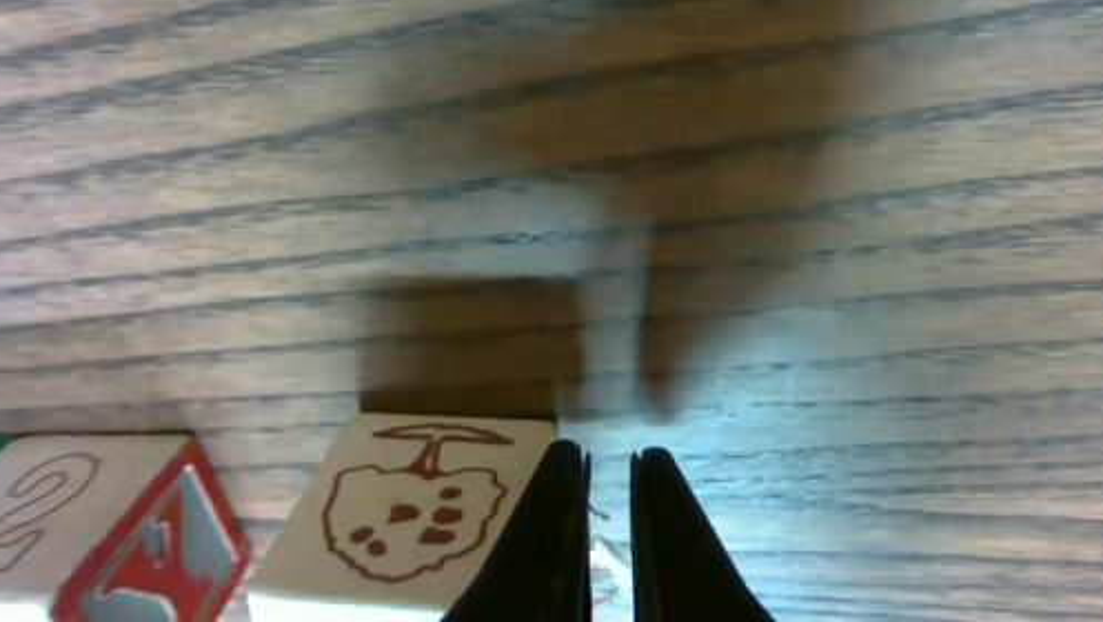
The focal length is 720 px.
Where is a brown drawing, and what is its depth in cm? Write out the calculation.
Location: (409, 514)
Opposite edges: (327, 503), (500, 503)
Apparent size = 500 - 327 = 173 px
True size ≈ 2.3 cm
Depth = focal length * true size / apparent size = 720 * 2.3 / 173 = 9.6 cm
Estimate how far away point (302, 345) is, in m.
0.10
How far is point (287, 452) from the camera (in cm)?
11.2
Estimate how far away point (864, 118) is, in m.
0.08
